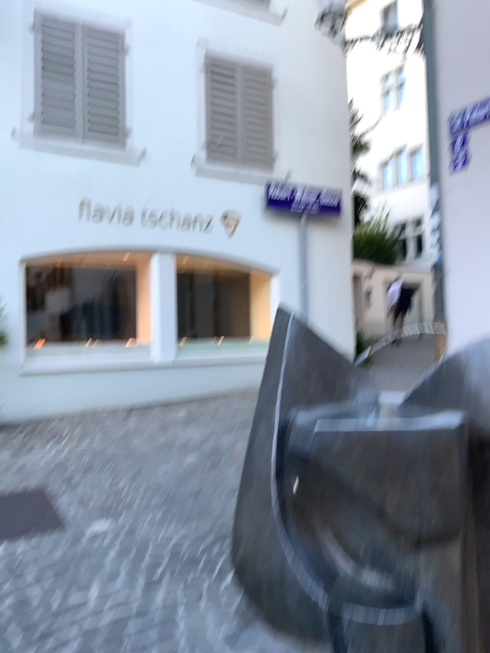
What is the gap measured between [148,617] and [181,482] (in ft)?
4.69

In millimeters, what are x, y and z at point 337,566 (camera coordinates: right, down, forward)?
(290, 772, 1707)

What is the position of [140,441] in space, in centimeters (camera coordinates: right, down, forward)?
(-83, 97, 436)

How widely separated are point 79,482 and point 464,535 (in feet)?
9.08

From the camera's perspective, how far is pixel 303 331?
219 cm

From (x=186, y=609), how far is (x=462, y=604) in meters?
1.10

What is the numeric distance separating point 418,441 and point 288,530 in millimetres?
565

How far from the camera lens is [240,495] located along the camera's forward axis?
2029mm

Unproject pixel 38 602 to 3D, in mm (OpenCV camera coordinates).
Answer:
(-885, 1217, 2350)

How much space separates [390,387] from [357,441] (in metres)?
0.38

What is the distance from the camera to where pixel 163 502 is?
3.37 metres

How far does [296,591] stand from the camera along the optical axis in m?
1.90

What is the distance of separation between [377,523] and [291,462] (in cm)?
42

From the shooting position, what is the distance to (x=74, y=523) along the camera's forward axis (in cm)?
318

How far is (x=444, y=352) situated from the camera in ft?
6.07

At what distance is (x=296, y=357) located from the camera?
2.12m

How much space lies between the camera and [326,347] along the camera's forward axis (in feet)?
7.29

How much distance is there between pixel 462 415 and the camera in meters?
1.71
